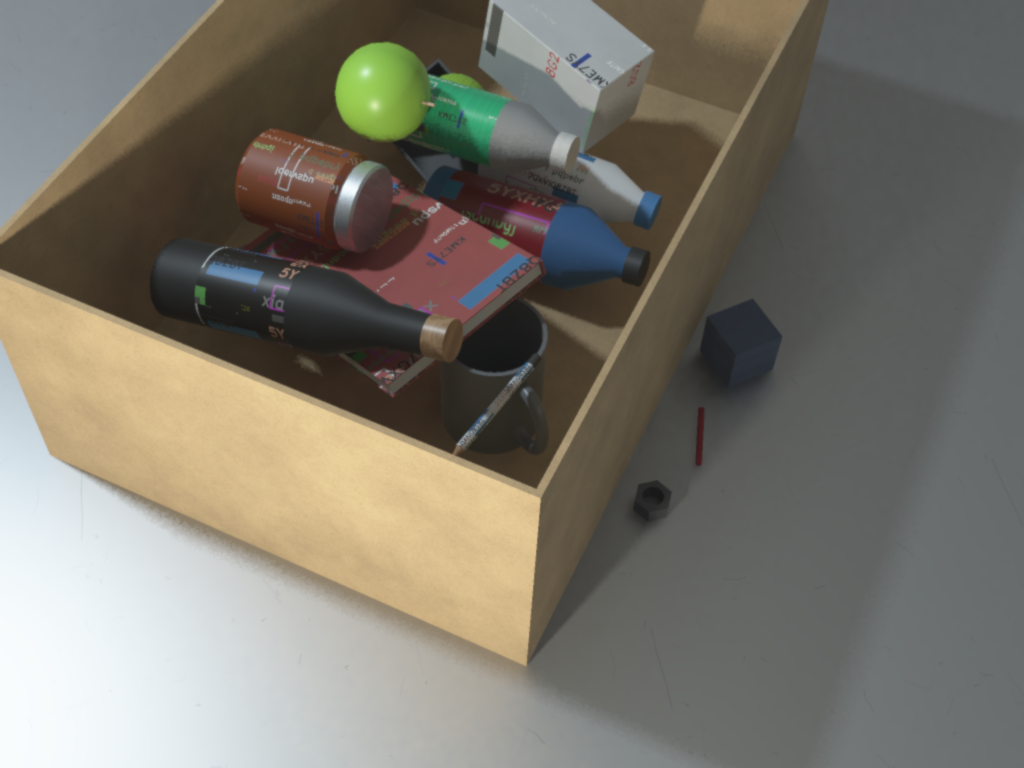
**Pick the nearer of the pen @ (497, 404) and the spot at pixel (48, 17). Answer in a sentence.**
In the depth comparison of the pen @ (497, 404) and the spot at pixel (48, 17), the closer one is the pen @ (497, 404).

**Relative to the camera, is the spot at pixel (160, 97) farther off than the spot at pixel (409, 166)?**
No.

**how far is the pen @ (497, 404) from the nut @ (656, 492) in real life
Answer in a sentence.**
A string stretched from the nut @ (656, 492) to the pen @ (497, 404) would measure 0.158 metres.

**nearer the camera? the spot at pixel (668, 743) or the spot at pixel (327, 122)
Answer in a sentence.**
Of the spot at pixel (668, 743) and the spot at pixel (327, 122), the one in front from the camera's view is the spot at pixel (668, 743).

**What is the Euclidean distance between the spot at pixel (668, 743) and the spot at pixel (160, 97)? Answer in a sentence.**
As the crow flies, the spot at pixel (668, 743) to the spot at pixel (160, 97) is 0.583 metres.

